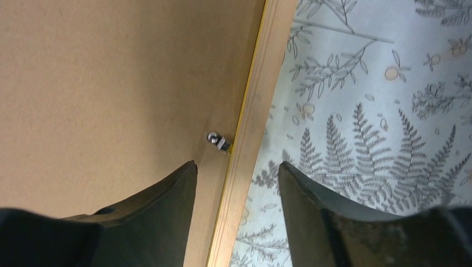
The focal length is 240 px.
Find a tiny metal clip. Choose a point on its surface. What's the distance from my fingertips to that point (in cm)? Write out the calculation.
Where the fingertips would meet: pixel (237, 165), depth ≈ 14.9 cm
Tiny metal clip: pixel (215, 138), depth ≈ 15.6 cm
Ahead = object depth - fingertip depth = 15.6 - 14.9 = 0.7 cm
Right of the fingertips ≈ -1.4 cm
Down from the fingertips ≈ -1.7 cm
Distance = sqrt(ahead^2 + right^2 + down^2) = sqrt(0.7^2 + (-1.4)^2 + (-1.7)^2) = 2.3 cm
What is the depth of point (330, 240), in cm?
6.5
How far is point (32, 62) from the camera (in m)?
0.136
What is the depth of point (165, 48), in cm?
13.7
